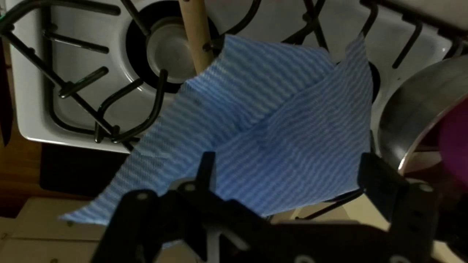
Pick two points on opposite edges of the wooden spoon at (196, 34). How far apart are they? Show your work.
True span ≈ 2.3 cm
Opposite edges: (187, 37), (209, 32)
Apparent span = √((209 - 187)² + (37 - 32)²) = 23 px
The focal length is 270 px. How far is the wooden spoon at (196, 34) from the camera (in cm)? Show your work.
Depth = focal length · true span / apparent span = 270 · 2.3 / 23 = 27.0 cm
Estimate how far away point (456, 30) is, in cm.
31.7
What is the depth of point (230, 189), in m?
0.168
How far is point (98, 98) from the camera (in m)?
0.301
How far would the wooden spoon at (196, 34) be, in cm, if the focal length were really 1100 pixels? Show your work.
Depth = focal length · true span / apparent span = 1100 · 2.3 / 23 = 110.0 cm
